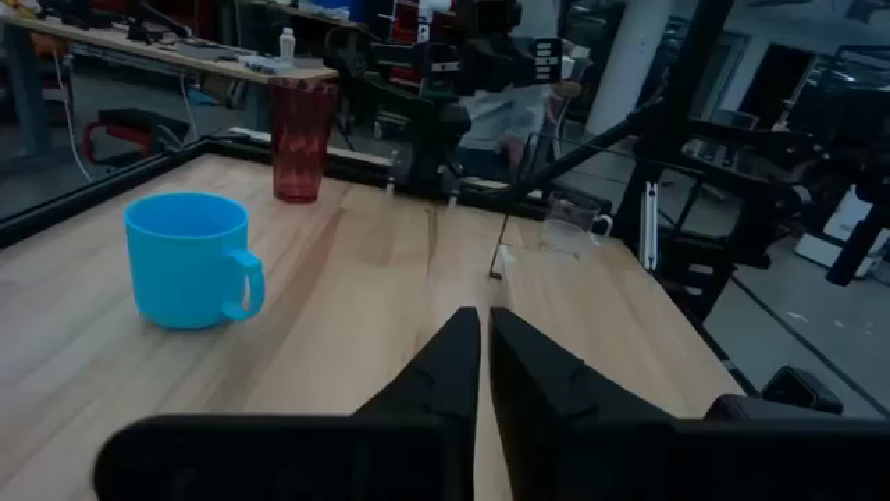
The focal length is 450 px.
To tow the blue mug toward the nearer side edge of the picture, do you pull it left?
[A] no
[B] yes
[B]
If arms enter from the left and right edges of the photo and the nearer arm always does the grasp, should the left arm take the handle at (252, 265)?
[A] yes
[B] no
[A]
